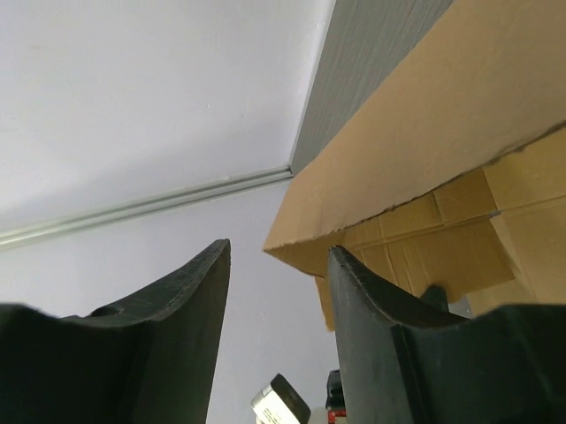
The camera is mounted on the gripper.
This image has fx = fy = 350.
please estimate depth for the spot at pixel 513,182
approximately 28.6 cm

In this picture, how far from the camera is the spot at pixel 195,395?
approximately 9.6 cm

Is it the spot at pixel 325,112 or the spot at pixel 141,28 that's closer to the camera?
the spot at pixel 141,28

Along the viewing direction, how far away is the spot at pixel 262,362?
approximately 64.7 cm

